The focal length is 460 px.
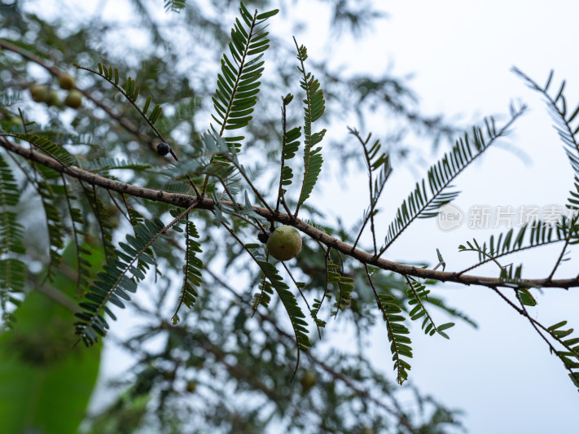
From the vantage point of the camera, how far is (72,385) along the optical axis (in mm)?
3384

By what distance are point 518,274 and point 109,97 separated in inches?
78.3

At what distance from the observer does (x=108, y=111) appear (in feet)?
6.19

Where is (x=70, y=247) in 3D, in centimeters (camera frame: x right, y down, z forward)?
(-146, 20, 308)

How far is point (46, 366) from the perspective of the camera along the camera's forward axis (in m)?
2.95

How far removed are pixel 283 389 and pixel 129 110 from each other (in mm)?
1586

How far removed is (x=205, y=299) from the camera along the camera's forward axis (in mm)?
2124

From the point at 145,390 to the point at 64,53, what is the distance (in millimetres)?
1517

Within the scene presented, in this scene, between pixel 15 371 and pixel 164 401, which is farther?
pixel 15 371

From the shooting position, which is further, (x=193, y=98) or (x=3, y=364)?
(x=3, y=364)

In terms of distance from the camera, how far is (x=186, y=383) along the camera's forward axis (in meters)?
2.48

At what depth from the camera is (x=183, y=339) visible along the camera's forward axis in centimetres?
207

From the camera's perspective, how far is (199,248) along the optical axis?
31.4 inches

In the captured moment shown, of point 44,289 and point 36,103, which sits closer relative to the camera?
point 36,103

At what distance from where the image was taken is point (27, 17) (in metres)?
2.29

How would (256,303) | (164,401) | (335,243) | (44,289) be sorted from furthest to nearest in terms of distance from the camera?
1. (44,289)
2. (164,401)
3. (256,303)
4. (335,243)

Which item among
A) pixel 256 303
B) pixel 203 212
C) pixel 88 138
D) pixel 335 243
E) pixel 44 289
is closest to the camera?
pixel 335 243

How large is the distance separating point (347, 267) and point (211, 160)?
107 centimetres

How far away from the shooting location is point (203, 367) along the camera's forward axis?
247 cm

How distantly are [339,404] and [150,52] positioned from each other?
7.87 ft

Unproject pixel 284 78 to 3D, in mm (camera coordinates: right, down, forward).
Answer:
(-29, -812, 2700)

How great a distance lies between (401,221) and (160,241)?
41 cm

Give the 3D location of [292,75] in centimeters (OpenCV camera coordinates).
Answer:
(2, -86, 279)
